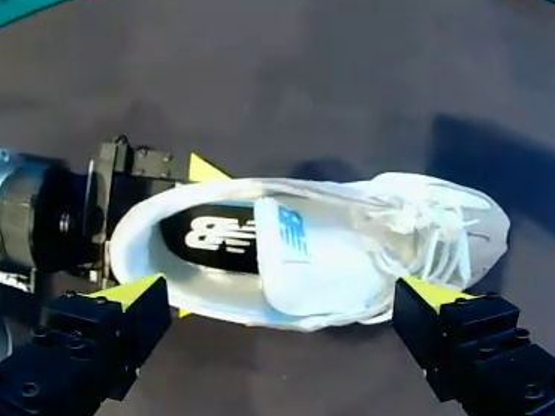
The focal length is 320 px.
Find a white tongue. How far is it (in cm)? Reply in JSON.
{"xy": [316, 270], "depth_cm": 15.0}
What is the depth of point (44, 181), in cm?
14.4
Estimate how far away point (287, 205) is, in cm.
16.5
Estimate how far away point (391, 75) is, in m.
0.27
